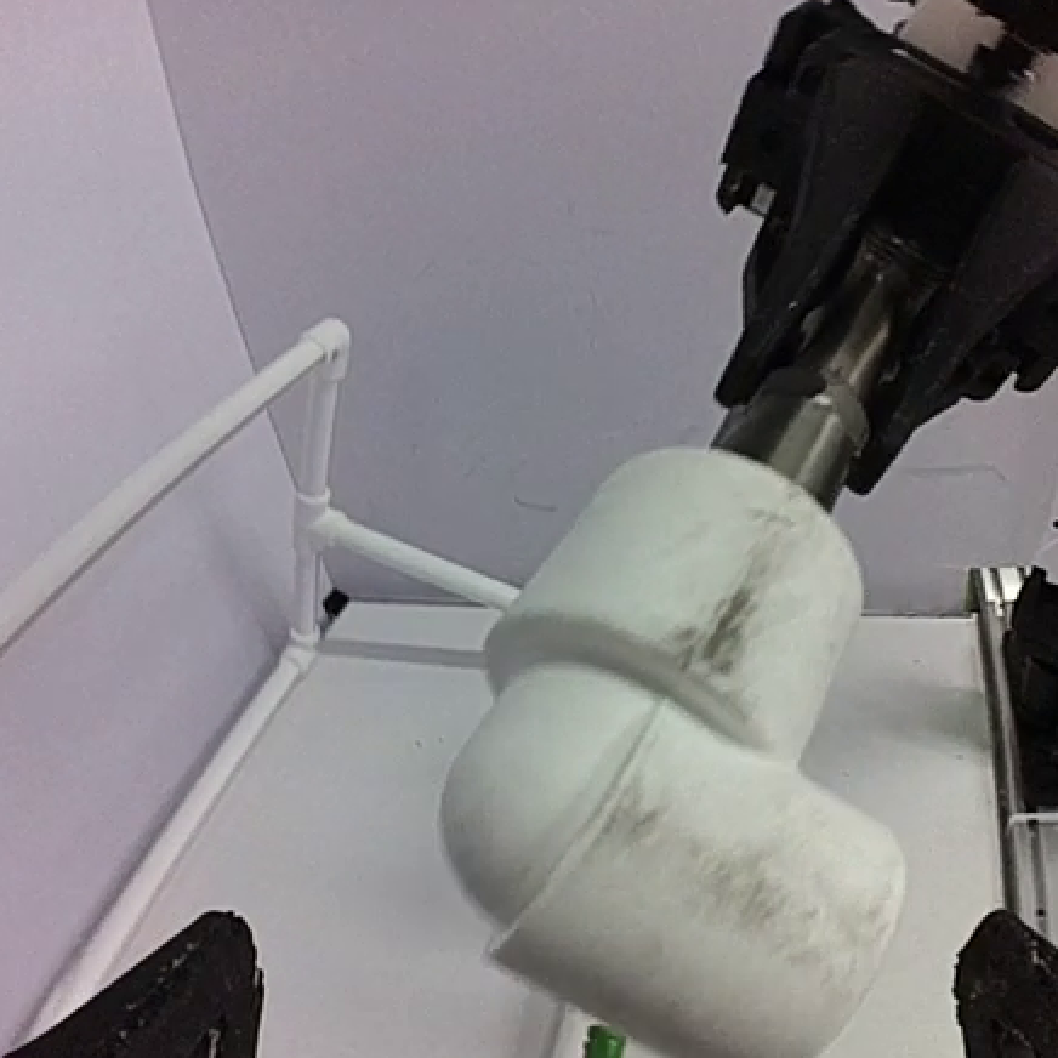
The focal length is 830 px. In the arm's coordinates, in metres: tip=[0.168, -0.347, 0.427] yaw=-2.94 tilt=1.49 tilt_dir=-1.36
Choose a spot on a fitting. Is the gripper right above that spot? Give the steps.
Fitting: at (673, 755)
Where the gripper would land: (617, 964)
Offset right in the image: about 0.011 m
Offset up in the image: about -0.002 m
Image right, in the arm's axes = (cos(yaw), sin(yaw)) = (cos(-2.94), sin(-2.94)) = (-0.980, -0.200)
Image up, in the arm's axes = (-sin(yaw), cos(yaw)) = (0.200, -0.980)
Move = offset right * image right + offset up * image up = 0.011 * (-0.980, -0.200) + (-0.002) * (0.200, -0.980) = (-0.011, 0.000) m
Target = tip + move = (0.168, -0.347) + (-0.011, 0.000) = (0.157, -0.347) m
Distance to move = sqrt((-0.011)^2 + 0.000^2) = 0.011 m
Lined up (within 0.02 m)? 0.011 < 0.02, so yes
